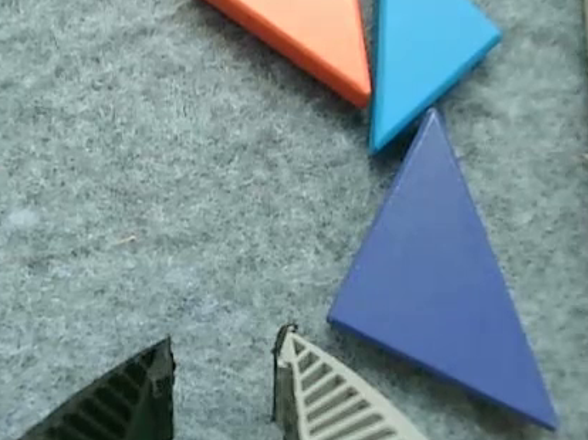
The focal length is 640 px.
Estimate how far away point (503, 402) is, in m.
0.12
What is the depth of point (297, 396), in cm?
10.8
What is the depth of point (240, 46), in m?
0.14
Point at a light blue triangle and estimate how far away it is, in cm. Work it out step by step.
Location: (436, 34)
Endpoints: (377, 38), (496, 43)
Apparent size = sqrt((496 - 377)**2 + (43 - 38)**2) = 119 px
Actual size ~ 2.3 cm
Distance from the camera = focal length * actual size / apparent size = 640 * 2.3 / 119 = 12.4 cm
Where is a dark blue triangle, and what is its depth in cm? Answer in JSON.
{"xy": [423, 293], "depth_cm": 12.4}
